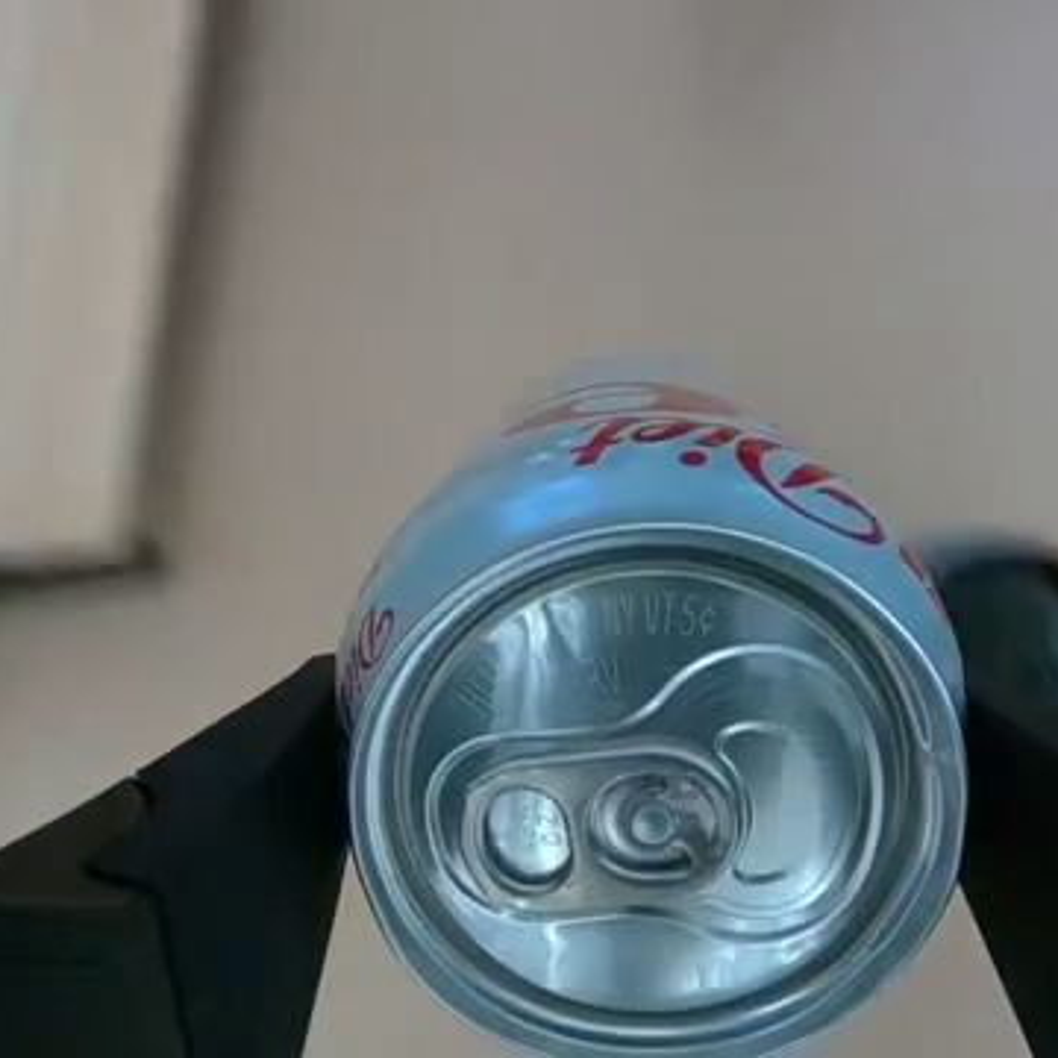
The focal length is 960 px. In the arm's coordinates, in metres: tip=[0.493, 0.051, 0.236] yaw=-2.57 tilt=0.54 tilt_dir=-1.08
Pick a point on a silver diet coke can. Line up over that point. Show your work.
Silver diet coke can: pixel (656, 786)
Spot straight below the gripper: (643, 704)
Error right in the picture ≈ -0.003 m
Error up in the picture ≈ -0.007 m
Picture right, in the arm's axes = (cos(yaw), sin(yaw)) = (cos(-2.57), sin(-2.57)) = (-0.841, -0.541)
Picture up, in the arm's axes = (-sin(yaw), cos(yaw)) = (0.541, -0.841)
Move = error right * picture right + error up * picture up = -0.003 * (-0.841, -0.541) + (-0.007) * (0.541, -0.841) = (-0.001, 0.008) m
Goal = tip + move = (0.493, 0.051) + (-0.001, 0.008) = (0.492, 0.059) m
Length of the move = sqrt((-0.001)^2 + 0.008^2) = 0.008 m
Lined up before the move (within 0.02 m)? 0.008 < 0.02, so yes
